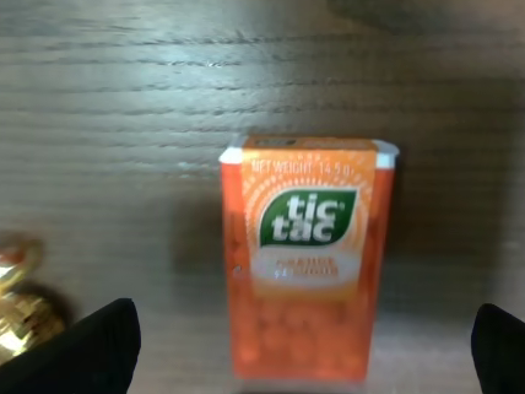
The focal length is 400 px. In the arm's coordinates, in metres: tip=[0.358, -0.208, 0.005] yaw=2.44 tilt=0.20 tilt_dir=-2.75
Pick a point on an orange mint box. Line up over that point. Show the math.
Orange mint box: at (307, 185)
Where the gripper would land: (297, 324)
Error right in the image: about 0.002 m
Error up in the image: about 0.036 m
Image right, in the arm's axes = (cos(yaw), sin(yaw)) = (cos(2.44), sin(2.44)) = (-0.764, 0.645)
Image up, in the arm's axes = (-sin(yaw), cos(yaw)) = (-0.645, -0.764)
Move = error right * image right + error up * image up = 0.002 * (-0.764, 0.645) + 0.036 * (-0.645, -0.764) = (-0.025, -0.026) m
Target = tip + move = (0.358, -0.208) + (-0.025, -0.026) = (0.333, -0.234) m
Length of the move = sqrt((-0.025)^2 + (-0.026)^2) = 0.036 m
Lined up before the move (within 0.02 m)? 0.036 >= 0.02, so no
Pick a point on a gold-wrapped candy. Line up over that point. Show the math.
Gold-wrapped candy: at (15, 322)
Where the gripper would land: (297, 324)
Error right in the image: about -0.074 m
Error up in the image: about -0.002 m
Image right, in the arm's axes = (cos(yaw), sin(yaw)) = (cos(2.44), sin(2.44)) = (-0.764, 0.645)
Image up, in the arm's axes = (-sin(yaw), cos(yaw)) = (-0.645, -0.764)
Move = error right * image right + error up * image up = -0.074 * (-0.764, 0.645) + (-0.002) * (-0.645, -0.764) = (0.058, -0.046) m
Target = tip + move = (0.358, -0.208) + (0.058, -0.046) = (0.416, -0.254) m
Length of the move = sqrt(0.058^2 + (-0.046)^2) = 0.074 m
Lined up before the move (within 0.02 m)? 0.074 >= 0.02, so no
